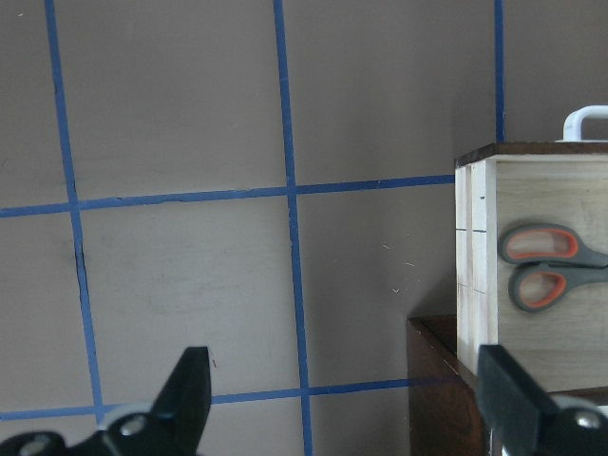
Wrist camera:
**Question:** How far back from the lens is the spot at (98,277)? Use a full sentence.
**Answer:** The photo places the spot at (98,277) at a depth of 0.493 meters.

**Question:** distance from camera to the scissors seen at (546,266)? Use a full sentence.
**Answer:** The camera is separated from the scissors seen at (546,266) by 0.386 meters.

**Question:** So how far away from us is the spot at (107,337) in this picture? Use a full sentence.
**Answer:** In camera coordinates, the spot at (107,337) has a depth of 0.501 meters.

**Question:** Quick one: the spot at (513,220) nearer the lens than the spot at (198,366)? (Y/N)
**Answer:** N

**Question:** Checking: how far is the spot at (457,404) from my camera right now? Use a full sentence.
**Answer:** Looking through the camera, the spot at (457,404) is about 0.376 meters away.

